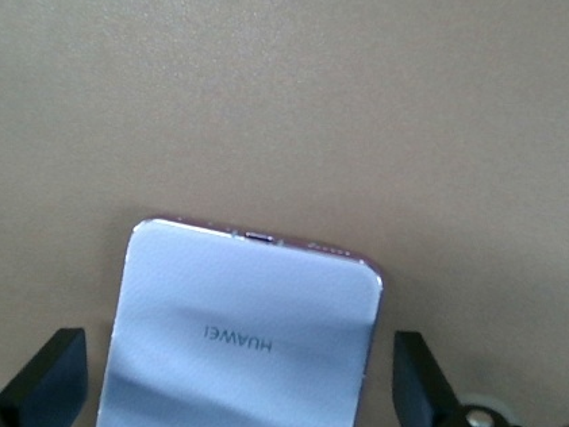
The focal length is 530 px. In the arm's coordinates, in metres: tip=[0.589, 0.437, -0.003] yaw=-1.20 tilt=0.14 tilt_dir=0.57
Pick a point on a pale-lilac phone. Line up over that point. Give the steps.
Pale-lilac phone: pixel (234, 366)
Where the gripper would land: (244, 343)
Error right in the picture ≈ -0.002 m
Error up in the picture ≈ -0.002 m
Picture right, in the arm's axes = (cos(yaw), sin(yaw)) = (cos(-1.20), sin(-1.20)) = (0.362, -0.932)
Picture up, in the arm's axes = (-sin(yaw), cos(yaw)) = (0.932, 0.362)
Move = error right × picture right + error up × picture up = -0.002 × (0.362, -0.932) + (-0.002) × (0.932, 0.362) = (-0.003, 0.001) m
Target = tip + move = (0.589, 0.437) + (-0.003, 0.001) = (0.586, 0.438) m
Length of the move = √((-0.003)² + 0.001²) = 0.003 m
Already lined up (within 0.02 m)? 0.003 < 0.02, so yes
